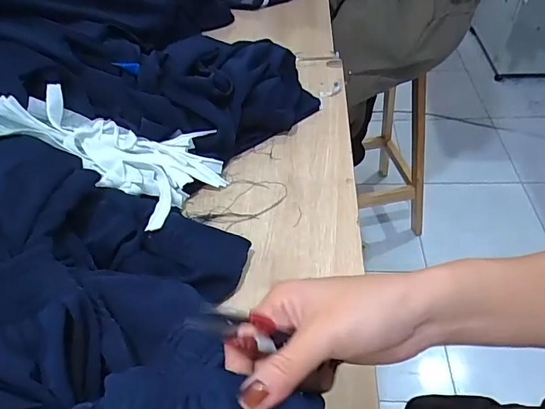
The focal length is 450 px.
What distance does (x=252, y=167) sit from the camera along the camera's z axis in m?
0.58

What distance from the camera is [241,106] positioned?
590 millimetres

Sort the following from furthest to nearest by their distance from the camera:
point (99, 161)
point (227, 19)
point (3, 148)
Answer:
point (227, 19)
point (99, 161)
point (3, 148)

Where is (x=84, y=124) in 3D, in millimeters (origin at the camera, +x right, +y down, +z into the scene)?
(-241, -102, 571)

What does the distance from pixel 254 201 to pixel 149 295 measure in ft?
0.65

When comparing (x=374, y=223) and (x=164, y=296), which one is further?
(x=374, y=223)

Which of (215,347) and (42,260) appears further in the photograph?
(42,260)

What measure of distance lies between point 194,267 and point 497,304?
27.3 centimetres

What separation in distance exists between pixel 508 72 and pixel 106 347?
2.14 meters

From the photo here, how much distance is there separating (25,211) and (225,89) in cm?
28.1

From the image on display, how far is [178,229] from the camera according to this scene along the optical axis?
1.546 ft

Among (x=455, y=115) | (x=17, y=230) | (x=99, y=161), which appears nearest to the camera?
(x=17, y=230)

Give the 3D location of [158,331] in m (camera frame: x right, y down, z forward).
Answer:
(-0.093, 0.103, 0.364)

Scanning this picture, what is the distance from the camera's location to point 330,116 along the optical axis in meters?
0.66

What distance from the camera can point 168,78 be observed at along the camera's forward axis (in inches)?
22.60

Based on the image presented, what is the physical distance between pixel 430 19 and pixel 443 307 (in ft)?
2.66

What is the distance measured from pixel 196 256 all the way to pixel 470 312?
264mm

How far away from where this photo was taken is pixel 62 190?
1.401ft

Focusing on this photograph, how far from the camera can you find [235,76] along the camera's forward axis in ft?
1.94

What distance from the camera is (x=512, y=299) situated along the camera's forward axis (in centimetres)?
28.6

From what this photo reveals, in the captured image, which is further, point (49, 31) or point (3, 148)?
point (49, 31)

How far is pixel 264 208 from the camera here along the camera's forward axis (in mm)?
533

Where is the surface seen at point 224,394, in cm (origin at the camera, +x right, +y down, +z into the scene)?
(-2.6, 10.3, 24.1)
